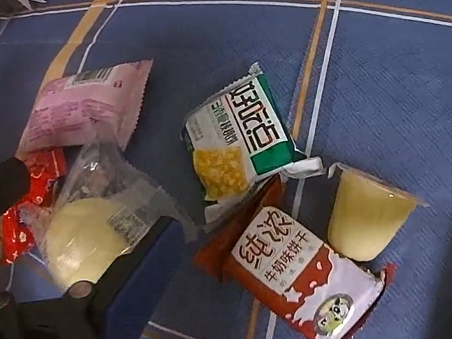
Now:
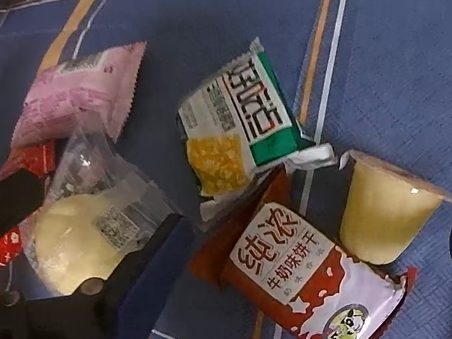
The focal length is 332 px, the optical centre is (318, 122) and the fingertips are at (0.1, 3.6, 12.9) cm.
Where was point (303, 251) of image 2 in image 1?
[296, 248]
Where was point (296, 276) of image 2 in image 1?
[290, 269]
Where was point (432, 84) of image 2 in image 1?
[410, 105]
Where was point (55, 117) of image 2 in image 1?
[65, 126]
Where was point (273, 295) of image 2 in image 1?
[269, 286]
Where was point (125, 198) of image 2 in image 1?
[135, 201]
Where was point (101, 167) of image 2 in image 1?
[113, 173]
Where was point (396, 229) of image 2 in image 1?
[377, 230]
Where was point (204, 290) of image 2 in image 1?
[206, 283]
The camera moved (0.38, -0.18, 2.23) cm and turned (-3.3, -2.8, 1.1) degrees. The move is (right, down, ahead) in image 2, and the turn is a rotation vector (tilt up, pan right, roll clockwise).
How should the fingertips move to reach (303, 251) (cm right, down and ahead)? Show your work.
In image 1: (296, 248)
Lens distortion: small
With the camera's turn undone = (296, 248) rotated by (3.3, 2.8, -1.1) degrees = (315, 227)
Disparity in y = 227 - 251 = -24 px
Pixels from centre = 227 - 122 = 105 px
Depth = (focal length × move down - pixels from centre × move ahead) / disparity = (332 × (-0.18) - 105 × 2.23) / (-24) = (-59.76 - 234.15) / (-24) = -293.91 / (-24) = 12.2 cm
Right of the camera ≈ -0.6 cm
Down from the camera ≈ 5.0 cm
Offset = (right, down, depth) - fingertips = (-0.6, 5.0, 12.2) - (0.1, 3.6, 12.9) = (-0.7, 1.4, -0.7) cm
Between the fingers? maybe
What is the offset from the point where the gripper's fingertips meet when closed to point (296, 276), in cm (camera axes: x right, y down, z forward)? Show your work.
In image 1: (290, 269)
Lens distortion: large, but it has little effect on this depth
With the camera's turn undone = (290, 269) rotated by (3.3, 2.8, -1.1) degrees = (309, 247)
Disparity in y = 247 - 276 = -29 px
Pixels from centre = 247 - 122 = 125 px
Depth = (focal length × move down - pixels from centre × move ahead) / disparity = (332 × (-0.18) - 125 × 2.23) / (-29) = (-59.76 - 278.75) / (-29) = -338.51 / (-29) = 11.7 cm
Right of the camera ≈ -0.8 cm
Down from the camera ≈ 5.9 cm
Offset = (right, down, depth) - fingertips = (-0.8, 5.9, 11.7) - (0.1, 3.6, 12.9) = (-0.9, 2.3, -1.2) cm
Between the fingers? no
